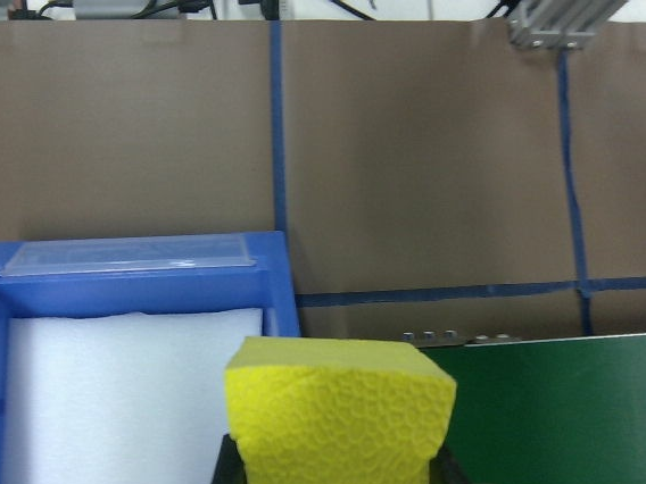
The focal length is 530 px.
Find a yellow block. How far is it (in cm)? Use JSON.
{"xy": [339, 420], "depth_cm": 13.4}
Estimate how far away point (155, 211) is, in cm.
40.5
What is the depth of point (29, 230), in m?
0.40
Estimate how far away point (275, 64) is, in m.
0.43
